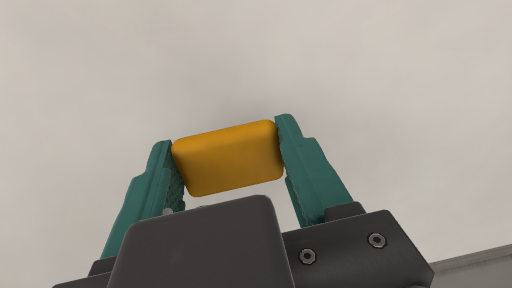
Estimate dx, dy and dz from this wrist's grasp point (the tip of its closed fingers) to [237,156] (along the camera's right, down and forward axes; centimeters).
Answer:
(0.6, 0.5, -1.2)

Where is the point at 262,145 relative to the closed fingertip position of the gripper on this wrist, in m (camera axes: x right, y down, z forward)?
(0.020, -0.001, -0.014)

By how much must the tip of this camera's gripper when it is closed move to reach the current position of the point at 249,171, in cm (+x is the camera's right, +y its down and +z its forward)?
(1.3, 1.4, -0.6)

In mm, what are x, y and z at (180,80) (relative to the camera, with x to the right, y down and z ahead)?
(-56, -47, 197)

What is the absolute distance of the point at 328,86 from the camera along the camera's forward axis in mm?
216

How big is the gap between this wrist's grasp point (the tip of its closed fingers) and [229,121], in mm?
67

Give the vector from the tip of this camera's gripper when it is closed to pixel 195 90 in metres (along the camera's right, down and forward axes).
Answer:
(-0.030, -0.043, 0.046)

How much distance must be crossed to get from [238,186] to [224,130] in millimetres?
36

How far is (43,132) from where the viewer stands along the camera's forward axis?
0.671 feet

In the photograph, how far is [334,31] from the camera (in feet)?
0.63

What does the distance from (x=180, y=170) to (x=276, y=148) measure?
5.5cm

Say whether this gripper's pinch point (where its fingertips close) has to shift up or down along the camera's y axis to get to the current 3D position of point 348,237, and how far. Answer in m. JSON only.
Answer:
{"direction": "down", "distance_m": 0.022}

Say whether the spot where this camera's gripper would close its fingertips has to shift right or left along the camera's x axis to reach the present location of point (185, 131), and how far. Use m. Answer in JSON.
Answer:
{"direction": "left", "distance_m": 0.042}

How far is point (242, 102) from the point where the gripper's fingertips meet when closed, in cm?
6.7

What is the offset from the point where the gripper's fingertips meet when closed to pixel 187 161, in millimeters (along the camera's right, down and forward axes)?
(-20, 8, -15)

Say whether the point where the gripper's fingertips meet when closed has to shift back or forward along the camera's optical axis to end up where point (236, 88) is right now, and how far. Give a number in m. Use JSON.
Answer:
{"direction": "forward", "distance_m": 0.049}

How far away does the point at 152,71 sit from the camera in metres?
0.19

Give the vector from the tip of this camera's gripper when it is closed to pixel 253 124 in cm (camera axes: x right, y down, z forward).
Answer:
(1.5, -1.2, -1.4)

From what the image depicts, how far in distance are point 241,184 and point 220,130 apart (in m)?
0.04

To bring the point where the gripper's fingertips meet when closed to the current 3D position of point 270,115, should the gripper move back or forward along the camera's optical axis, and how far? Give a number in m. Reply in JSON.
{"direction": "forward", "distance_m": 0.066}
